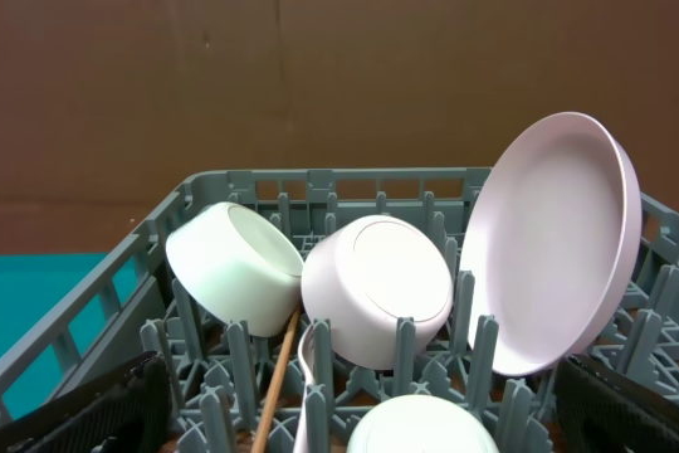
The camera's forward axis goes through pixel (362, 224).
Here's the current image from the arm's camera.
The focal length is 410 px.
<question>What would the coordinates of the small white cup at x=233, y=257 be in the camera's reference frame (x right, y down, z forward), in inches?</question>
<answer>(-3.6, 0.9, 11.2)</answer>
